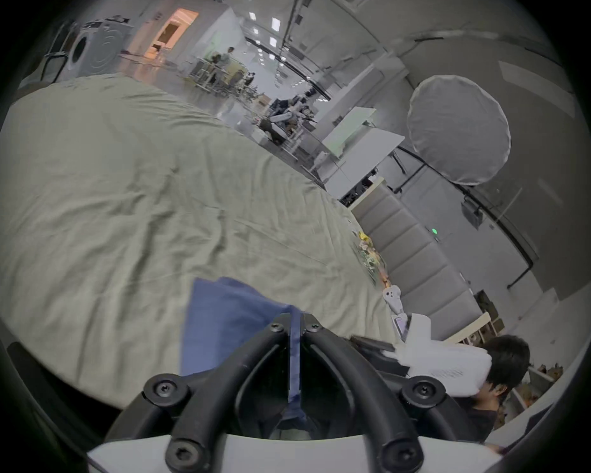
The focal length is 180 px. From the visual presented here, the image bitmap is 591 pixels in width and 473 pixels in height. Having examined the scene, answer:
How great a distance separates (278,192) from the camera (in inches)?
26.24

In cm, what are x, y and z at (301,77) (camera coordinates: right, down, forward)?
(24.3, -602.7, 515.0)

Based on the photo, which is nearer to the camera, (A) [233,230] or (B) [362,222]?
(A) [233,230]

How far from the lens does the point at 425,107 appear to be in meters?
0.874

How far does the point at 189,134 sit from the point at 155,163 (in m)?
0.264

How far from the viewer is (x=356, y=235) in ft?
3.340

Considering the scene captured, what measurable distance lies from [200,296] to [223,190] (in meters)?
0.299

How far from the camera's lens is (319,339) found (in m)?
0.077

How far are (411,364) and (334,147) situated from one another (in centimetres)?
419.8

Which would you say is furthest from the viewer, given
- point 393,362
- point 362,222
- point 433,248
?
point 362,222

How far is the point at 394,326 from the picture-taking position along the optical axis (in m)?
0.619

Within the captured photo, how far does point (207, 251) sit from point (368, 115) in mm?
4432

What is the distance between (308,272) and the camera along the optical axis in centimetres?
46.3

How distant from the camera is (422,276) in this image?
782 millimetres

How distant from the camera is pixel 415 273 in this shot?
2.696 ft

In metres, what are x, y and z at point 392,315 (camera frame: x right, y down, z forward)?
(0.423, 0.344, 0.671)

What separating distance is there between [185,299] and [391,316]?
753 mm

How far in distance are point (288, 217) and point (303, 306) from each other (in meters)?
0.310

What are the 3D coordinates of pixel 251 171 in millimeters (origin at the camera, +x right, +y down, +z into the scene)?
(-161, -240, 630)

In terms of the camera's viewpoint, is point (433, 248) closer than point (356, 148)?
Yes

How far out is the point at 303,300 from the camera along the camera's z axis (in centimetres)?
37.8

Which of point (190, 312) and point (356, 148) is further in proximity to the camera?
point (356, 148)

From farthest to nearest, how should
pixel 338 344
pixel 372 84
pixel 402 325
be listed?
pixel 372 84 → pixel 402 325 → pixel 338 344
